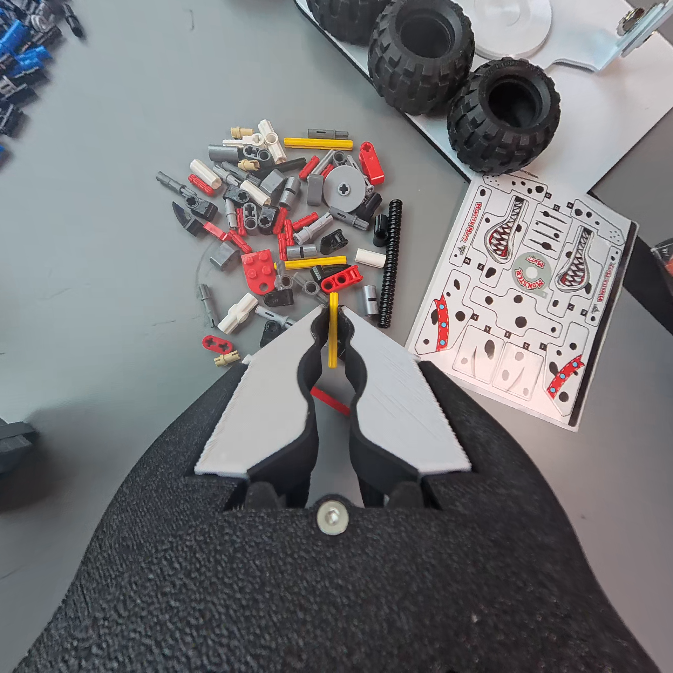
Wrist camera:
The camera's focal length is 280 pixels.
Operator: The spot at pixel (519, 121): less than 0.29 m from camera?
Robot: yes
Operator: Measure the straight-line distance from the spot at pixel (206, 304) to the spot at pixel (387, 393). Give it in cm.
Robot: 11
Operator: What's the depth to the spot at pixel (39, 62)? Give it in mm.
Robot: 155
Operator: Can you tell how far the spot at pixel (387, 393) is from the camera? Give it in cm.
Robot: 8
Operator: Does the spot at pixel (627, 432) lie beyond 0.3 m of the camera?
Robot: no
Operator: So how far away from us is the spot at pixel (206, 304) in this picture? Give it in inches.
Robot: 6
